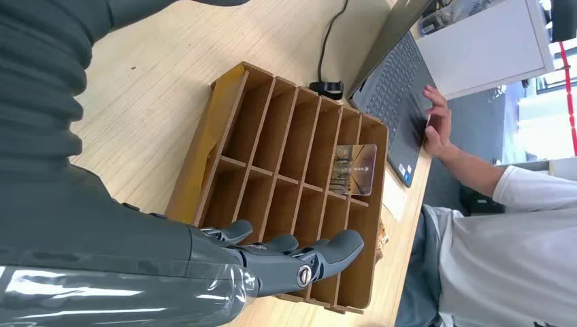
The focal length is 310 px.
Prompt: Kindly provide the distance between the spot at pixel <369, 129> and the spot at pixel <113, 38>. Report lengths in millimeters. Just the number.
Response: 309

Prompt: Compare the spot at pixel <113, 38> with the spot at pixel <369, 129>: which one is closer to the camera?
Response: spot at pixel <113, 38>

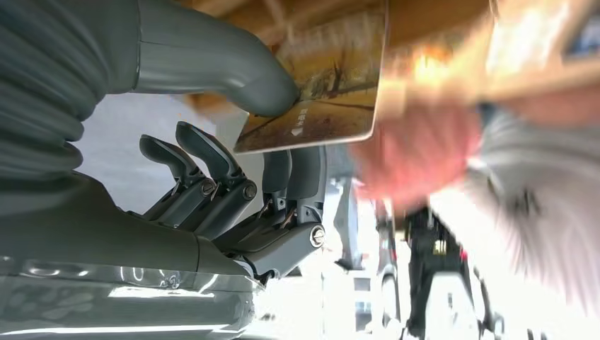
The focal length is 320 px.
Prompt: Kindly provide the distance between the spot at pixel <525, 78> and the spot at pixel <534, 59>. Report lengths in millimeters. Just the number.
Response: 47

